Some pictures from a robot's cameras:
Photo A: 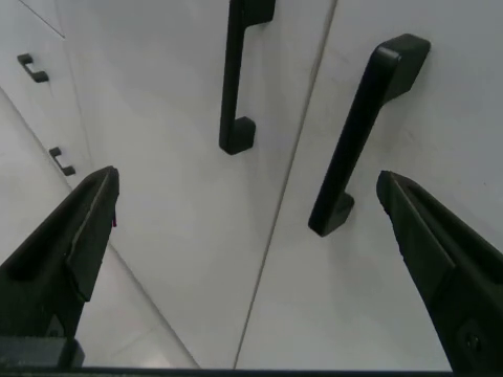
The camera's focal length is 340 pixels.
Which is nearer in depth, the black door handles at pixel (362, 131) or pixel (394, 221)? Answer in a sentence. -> It looks like pixel (394, 221) is nearer.
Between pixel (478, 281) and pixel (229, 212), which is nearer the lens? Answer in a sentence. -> Pixel (478, 281) sits closer.
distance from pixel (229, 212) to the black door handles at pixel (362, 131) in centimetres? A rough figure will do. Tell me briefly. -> Looks like 17cm.
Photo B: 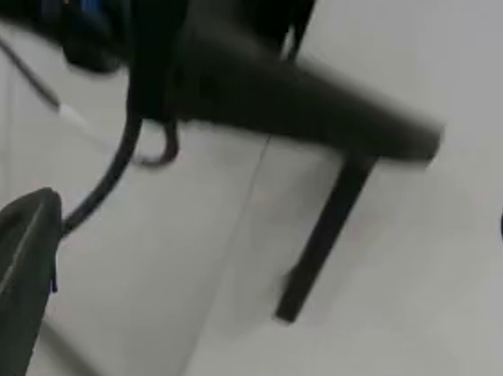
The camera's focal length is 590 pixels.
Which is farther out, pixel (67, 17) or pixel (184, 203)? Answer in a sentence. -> The more distant is pixel (184, 203).
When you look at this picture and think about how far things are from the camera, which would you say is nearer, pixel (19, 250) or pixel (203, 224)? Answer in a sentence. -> That's pixel (19, 250).
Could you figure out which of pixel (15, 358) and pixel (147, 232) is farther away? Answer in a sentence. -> I think pixel (147, 232).
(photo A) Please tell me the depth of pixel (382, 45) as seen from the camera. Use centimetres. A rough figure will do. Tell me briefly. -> 12cm or so.
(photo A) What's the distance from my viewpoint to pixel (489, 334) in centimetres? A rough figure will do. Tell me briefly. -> Roughly 7cm.
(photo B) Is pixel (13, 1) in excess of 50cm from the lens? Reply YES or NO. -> NO
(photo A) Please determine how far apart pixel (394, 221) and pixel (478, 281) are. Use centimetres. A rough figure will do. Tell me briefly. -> 4cm
